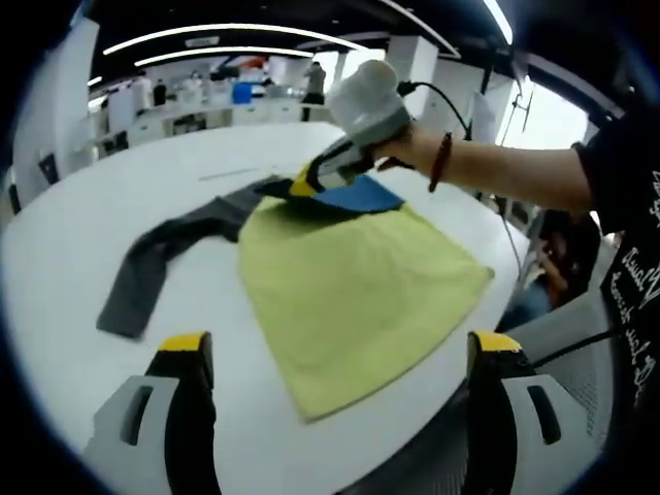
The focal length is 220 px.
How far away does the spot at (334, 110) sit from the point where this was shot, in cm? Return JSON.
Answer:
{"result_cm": 17.8}
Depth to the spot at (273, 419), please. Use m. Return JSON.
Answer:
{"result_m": 0.134}
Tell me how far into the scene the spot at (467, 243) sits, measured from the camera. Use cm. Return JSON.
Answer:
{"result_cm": 39.8}
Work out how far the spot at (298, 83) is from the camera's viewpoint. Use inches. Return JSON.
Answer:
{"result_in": 201.5}
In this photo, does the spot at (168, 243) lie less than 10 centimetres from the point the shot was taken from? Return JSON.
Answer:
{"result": false}
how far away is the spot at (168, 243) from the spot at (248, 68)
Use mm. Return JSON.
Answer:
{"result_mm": 6749}
